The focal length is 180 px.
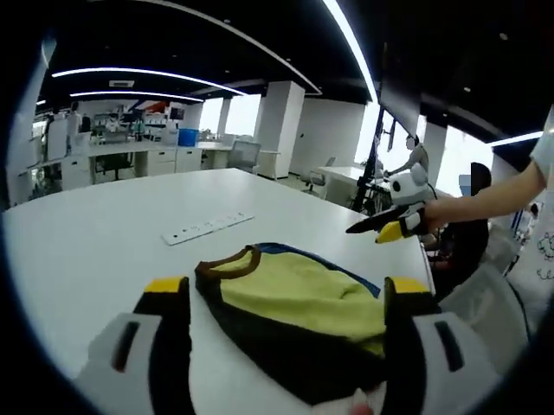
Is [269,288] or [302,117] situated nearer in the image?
[269,288]

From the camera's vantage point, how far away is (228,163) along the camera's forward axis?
2.75 metres

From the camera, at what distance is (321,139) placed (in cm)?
507.3

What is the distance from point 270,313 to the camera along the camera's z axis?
9.46 inches

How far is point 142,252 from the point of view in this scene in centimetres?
28.9

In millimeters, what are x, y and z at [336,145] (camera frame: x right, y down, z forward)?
(1463, -1604, 4920)

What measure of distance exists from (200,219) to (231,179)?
0.50m

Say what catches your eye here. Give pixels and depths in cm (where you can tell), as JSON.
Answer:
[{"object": "white bench", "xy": [104, 242]}, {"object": "garment", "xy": [294, 303], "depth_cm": 24.3}, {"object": "pale strip", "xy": [208, 228], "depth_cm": 45.0}]

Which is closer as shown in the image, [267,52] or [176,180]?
[176,180]

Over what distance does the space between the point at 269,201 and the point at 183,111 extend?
541.0 cm

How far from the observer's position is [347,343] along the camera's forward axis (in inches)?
6.83

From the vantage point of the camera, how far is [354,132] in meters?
4.62

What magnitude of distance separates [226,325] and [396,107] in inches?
42.01

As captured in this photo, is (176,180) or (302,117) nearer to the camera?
(176,180)

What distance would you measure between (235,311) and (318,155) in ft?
17.43

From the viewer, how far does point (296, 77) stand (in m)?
3.83

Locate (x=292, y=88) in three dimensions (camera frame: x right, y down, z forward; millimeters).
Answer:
(180, -2946, 4099)

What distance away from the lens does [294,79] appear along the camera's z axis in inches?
158.61
